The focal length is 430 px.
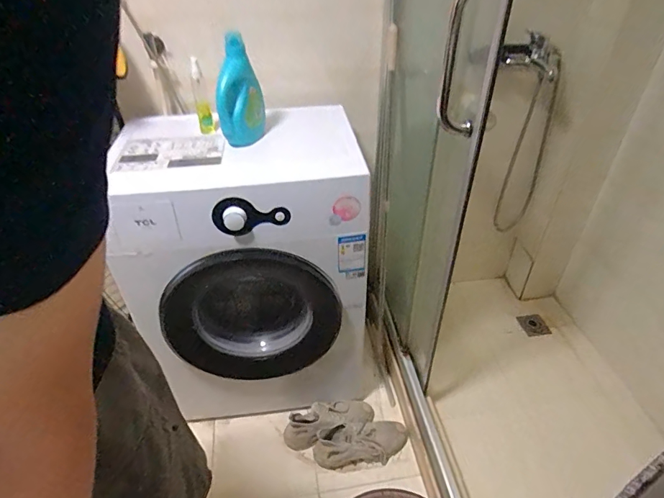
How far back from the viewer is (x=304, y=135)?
45.40 inches

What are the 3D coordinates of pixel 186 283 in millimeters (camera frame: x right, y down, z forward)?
(-358, 86, 1060)

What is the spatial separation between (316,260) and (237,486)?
0.793 meters

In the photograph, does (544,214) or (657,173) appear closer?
(657,173)

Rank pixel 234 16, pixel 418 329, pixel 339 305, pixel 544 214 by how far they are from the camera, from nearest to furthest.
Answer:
pixel 339 305
pixel 234 16
pixel 418 329
pixel 544 214

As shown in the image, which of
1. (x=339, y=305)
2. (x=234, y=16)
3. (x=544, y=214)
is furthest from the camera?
(x=544, y=214)

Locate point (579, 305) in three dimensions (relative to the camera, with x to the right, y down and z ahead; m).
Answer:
(0.939, 0.214, 1.633)

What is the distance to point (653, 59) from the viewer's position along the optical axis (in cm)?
110.9

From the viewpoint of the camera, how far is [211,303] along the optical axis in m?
1.099

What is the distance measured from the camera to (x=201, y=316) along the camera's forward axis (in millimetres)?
1116

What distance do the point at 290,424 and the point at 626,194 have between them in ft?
4.309

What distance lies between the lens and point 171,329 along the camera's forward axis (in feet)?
3.719

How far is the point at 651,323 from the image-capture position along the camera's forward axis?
1428mm

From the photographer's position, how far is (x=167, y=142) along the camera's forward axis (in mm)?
1057

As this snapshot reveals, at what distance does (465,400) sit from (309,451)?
1.893ft

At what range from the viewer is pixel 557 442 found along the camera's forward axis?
4.343 feet

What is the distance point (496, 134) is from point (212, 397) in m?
1.328

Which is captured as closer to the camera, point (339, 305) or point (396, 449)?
point (339, 305)

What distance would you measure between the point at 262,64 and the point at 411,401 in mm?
1132

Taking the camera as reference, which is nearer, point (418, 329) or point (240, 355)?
point (240, 355)

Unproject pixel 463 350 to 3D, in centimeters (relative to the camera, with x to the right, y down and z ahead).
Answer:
(51.4, 39.5, 168.0)

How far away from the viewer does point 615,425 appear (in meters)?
1.317

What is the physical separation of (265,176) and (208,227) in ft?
0.832
